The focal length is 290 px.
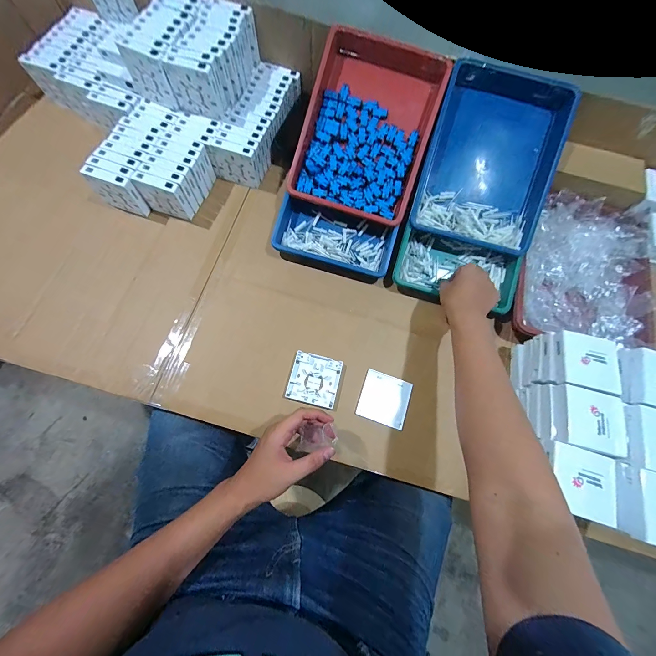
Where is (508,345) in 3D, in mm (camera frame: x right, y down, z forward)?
(359, 34, 574)

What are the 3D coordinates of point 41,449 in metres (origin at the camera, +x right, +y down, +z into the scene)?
(-1.102, 0.469, 1.108)

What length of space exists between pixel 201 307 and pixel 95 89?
0.503m

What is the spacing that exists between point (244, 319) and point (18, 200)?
552 millimetres

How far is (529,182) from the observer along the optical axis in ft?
1.876

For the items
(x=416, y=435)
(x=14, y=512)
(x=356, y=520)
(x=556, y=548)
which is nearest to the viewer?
(x=556, y=548)

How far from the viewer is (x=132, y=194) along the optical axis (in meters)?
0.556

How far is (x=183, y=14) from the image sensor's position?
1.757ft

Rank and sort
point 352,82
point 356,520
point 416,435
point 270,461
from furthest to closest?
point 352,82, point 416,435, point 356,520, point 270,461

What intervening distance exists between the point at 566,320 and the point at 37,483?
172.5 centimetres

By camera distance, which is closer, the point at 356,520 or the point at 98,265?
the point at 356,520

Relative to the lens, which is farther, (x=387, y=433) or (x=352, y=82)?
(x=352, y=82)

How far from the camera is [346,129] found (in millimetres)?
573

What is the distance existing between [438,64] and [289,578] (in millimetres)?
852

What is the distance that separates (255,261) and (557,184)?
0.656 meters

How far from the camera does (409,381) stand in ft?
1.785

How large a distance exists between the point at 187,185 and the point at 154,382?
38.0cm

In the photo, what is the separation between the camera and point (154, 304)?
556mm

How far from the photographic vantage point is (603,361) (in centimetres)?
43.8

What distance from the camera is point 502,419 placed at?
33.9cm

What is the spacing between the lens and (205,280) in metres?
0.573

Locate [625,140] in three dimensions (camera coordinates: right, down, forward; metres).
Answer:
(0.626, -0.394, 0.605)

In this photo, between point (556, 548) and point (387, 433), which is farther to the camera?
point (387, 433)
